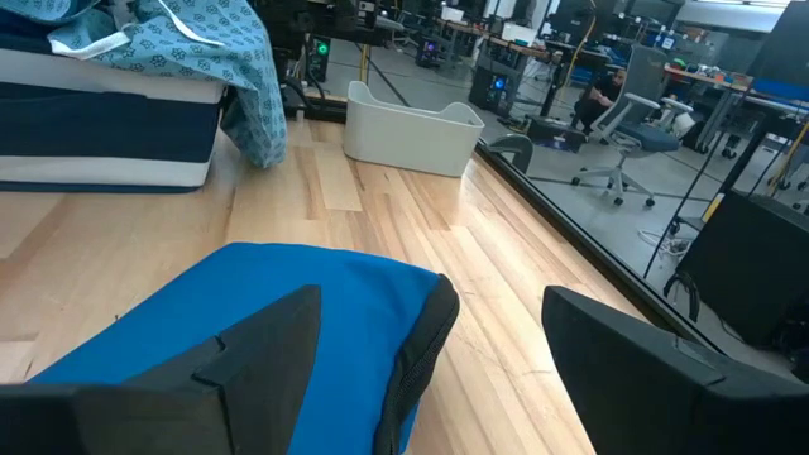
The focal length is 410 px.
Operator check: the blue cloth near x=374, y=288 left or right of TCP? left
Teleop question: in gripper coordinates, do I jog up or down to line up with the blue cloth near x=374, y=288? down
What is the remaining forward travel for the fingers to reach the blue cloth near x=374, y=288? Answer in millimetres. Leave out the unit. 110
